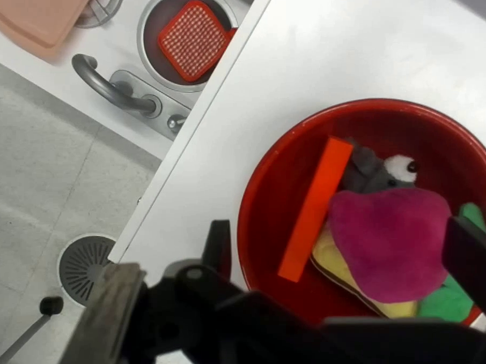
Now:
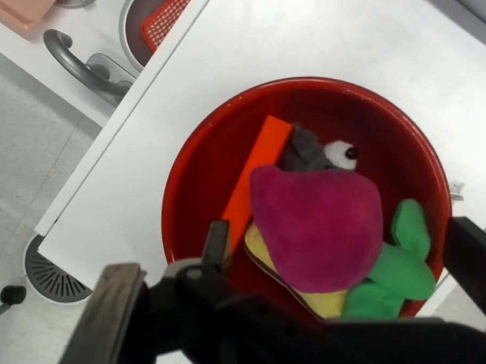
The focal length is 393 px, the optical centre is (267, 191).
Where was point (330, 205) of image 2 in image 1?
[407, 223]
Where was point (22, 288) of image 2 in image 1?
[59, 299]
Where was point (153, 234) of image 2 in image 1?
hidden
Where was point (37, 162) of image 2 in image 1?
[61, 176]
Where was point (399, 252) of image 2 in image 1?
hidden
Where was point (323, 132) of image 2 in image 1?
[380, 148]
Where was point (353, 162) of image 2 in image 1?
[414, 174]
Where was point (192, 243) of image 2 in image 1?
[266, 262]
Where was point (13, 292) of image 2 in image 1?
[51, 303]
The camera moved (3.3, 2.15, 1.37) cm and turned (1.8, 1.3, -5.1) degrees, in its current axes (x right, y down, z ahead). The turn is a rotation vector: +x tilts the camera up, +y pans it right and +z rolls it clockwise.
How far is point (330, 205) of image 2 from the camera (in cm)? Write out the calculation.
In image 1: (407, 223)
Lens distortion: small
Without the rotation = (407, 223) rotated by (-1.8, -1.3, 5.1) degrees = (394, 247)
Parallax in x = 394 − 330 = 64 px
Pixels from centre = 394 − 267 = 127 px
Depth = (focal length × move right − pixels from centre × move ahead) ÷ parallax = (393 × 3.3 − 127 × 1.37) ÷ 64 = (1296.9 − 173.99) ÷ 64 = 1122.91 ÷ 64 = 17.5 cm
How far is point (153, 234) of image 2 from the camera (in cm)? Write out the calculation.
In image 1: hidden, so can't triangulate
Depth by eye ≈ 27.4 cm
